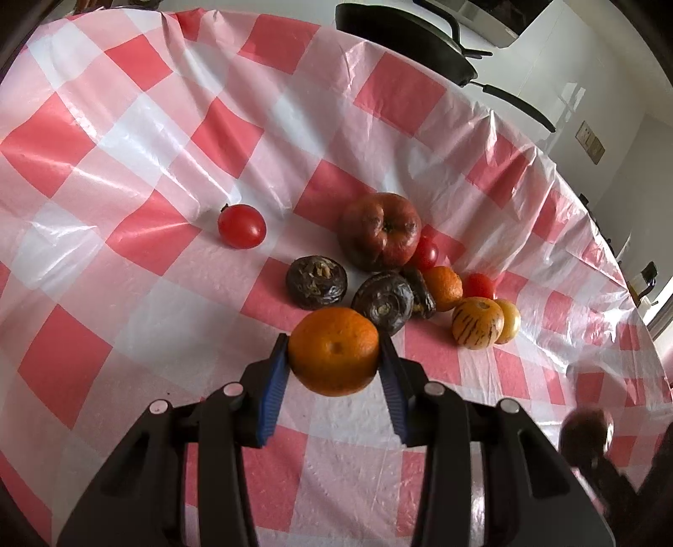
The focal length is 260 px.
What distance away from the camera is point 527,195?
18.1 cm

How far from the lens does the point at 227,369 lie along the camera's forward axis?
0.389 ft

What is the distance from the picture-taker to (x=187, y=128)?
151 mm

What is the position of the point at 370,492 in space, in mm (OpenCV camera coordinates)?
(18, 110, 98)

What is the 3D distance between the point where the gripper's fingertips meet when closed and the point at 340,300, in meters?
0.042

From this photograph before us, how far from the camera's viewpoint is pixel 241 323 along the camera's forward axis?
5.52 inches

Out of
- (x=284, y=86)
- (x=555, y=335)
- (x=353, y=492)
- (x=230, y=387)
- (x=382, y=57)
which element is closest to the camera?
(x=230, y=387)

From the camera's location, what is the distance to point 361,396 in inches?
5.44

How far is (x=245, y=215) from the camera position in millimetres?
166

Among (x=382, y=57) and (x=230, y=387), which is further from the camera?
(x=382, y=57)

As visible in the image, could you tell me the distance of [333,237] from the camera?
227 millimetres

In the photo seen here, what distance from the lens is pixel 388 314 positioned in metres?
0.165

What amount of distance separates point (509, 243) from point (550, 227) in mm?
59

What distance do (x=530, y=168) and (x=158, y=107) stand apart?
306mm

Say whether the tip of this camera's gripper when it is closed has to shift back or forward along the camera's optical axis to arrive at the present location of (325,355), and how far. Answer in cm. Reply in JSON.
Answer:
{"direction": "back", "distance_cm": 3.3}

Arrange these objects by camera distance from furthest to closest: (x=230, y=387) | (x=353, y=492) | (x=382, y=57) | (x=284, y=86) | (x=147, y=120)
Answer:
(x=284, y=86), (x=382, y=57), (x=147, y=120), (x=353, y=492), (x=230, y=387)

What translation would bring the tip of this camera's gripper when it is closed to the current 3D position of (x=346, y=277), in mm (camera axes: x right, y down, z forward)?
(7, -35, 44)

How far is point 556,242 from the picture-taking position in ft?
0.693

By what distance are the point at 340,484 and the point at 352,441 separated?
0.025 m

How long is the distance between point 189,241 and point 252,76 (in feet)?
0.471

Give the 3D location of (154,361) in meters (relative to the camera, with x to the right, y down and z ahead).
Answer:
(-0.092, 0.042, 0.102)

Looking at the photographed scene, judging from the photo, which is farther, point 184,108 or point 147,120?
point 184,108

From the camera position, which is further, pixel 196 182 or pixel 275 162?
pixel 275 162

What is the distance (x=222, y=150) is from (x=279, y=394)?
186 millimetres

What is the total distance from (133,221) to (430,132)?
231 mm

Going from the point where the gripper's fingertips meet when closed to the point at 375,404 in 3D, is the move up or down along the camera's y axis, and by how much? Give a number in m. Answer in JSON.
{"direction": "down", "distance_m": 0.040}

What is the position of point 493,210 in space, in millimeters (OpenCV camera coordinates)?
(144, -62, 202)
